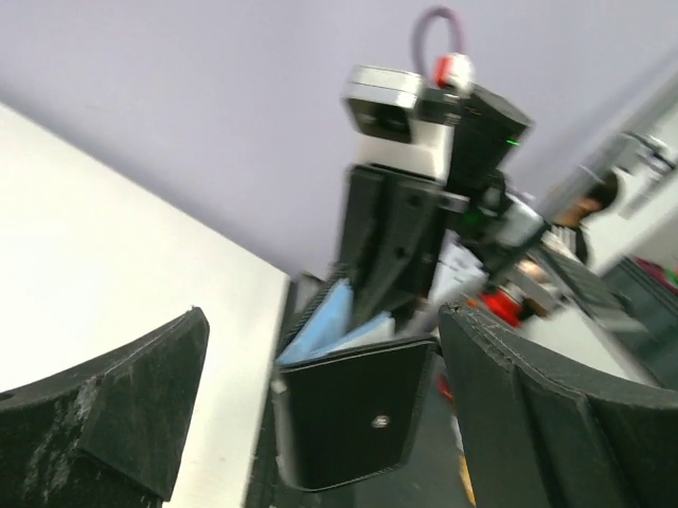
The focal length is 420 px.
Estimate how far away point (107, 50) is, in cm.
67.4
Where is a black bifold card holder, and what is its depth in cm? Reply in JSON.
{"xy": [346, 402], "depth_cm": 19.4}
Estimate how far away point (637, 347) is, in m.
2.241
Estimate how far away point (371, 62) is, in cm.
68.6
